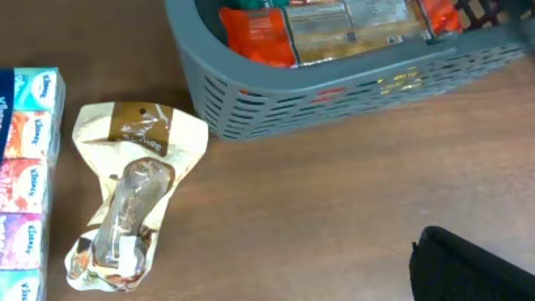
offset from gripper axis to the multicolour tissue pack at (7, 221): 19.5 centimetres left and 21.3 centimetres down.
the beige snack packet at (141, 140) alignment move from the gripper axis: 7.2 centimetres left and 17.1 centimetres down.
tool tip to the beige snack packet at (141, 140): 37.9 centimetres.
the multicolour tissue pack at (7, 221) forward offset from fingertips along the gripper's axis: 24.7 centimetres.
